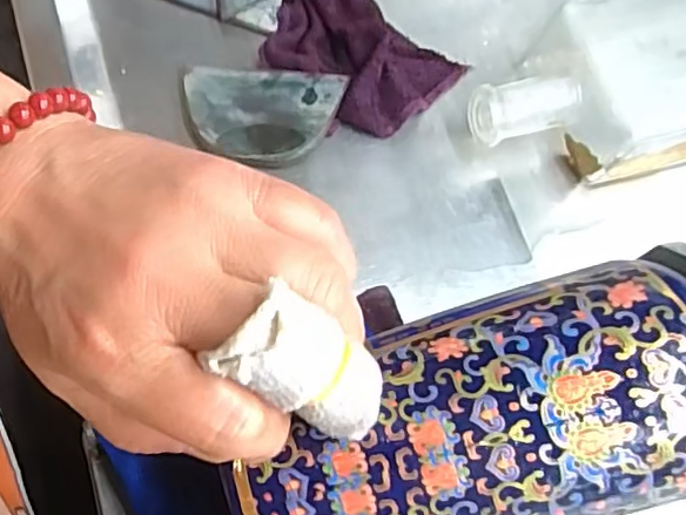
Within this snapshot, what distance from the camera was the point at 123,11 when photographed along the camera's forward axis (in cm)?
41.3

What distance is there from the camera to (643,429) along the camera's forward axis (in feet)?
0.698

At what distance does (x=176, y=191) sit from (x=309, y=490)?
0.103 m

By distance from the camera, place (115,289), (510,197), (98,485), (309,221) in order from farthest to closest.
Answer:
(510,197), (98,485), (309,221), (115,289)

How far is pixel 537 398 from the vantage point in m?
0.213

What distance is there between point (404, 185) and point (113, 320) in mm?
255

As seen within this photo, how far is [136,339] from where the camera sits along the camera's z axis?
0.545 feet

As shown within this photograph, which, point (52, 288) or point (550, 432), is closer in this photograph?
point (52, 288)

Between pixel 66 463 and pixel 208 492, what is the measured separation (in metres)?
0.220

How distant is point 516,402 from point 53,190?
0.497 feet

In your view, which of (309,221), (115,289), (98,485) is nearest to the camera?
(115,289)

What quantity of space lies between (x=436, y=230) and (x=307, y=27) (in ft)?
0.459

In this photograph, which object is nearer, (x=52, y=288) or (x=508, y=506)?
(x=52, y=288)

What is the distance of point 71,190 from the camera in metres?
0.190

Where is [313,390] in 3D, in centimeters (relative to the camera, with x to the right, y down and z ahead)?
(-0.8, 3.3, 16.6)

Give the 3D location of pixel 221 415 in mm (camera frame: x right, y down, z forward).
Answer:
(-31, 40, 166)

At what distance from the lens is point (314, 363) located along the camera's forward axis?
0.166 meters

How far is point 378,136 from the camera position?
0.401 metres

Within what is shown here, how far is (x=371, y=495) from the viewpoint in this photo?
21.1 centimetres

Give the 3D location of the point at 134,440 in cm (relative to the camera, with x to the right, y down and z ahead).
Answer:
(-6.4, 5.6, 19.8)

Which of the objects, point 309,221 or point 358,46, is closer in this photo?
point 309,221

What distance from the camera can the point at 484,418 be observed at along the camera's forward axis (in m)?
0.213
